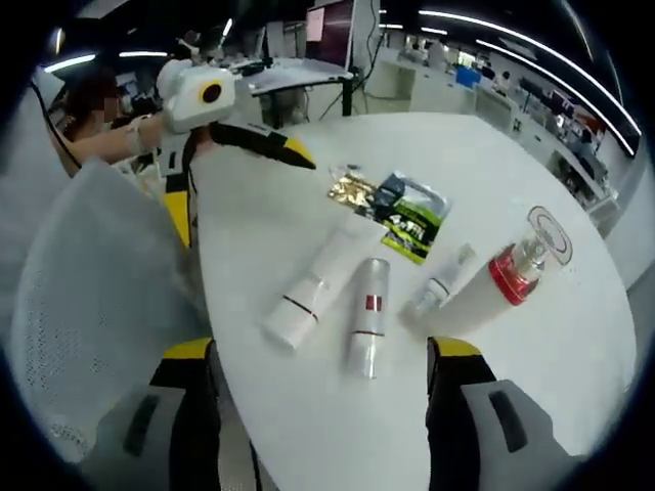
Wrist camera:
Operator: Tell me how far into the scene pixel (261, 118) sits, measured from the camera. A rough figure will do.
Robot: Roughly 168 centimetres.
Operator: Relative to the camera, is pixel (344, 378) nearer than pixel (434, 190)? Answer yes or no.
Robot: Yes.
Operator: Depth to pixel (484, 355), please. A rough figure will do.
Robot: Roughly 17 centimetres.
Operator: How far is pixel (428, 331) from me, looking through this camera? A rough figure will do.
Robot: Roughly 20 centimetres.
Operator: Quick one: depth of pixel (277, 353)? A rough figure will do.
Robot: Roughly 19 centimetres.
